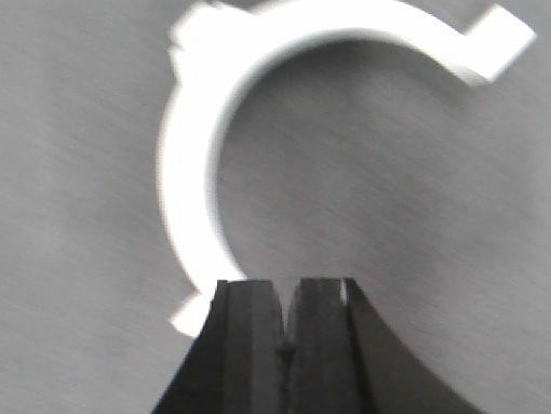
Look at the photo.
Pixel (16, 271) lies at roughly 22 centimetres from the camera.
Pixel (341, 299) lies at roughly 10 centimetres from the camera.
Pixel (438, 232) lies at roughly 20 centimetres from the camera.
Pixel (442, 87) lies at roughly 19 centimetres from the camera.
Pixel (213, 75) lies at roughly 17 centimetres from the camera.
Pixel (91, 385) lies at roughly 22 centimetres from the camera.
